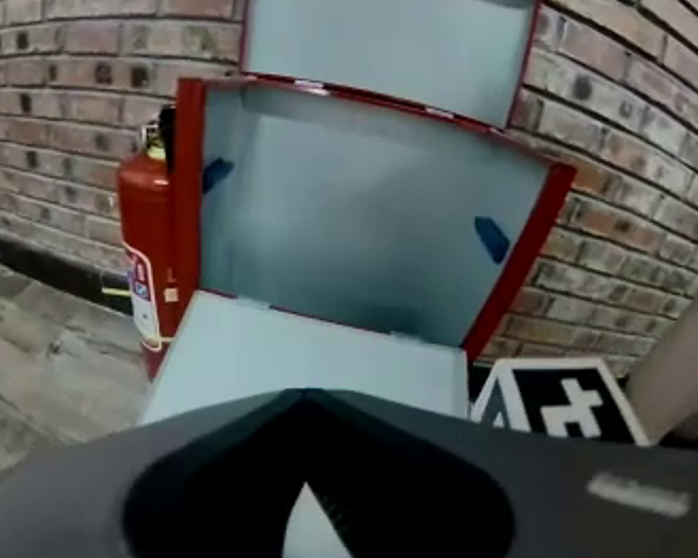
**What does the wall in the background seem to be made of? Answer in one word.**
Brick

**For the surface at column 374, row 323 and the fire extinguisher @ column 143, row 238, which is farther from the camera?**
the surface at column 374, row 323

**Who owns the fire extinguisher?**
Can't tell from the photo.

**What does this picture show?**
An open red box with a pale interior stands against a brick wall, with a red fire extinguisher on its left and a black-and-white patterned block on its right, seen from above a dark gripper.

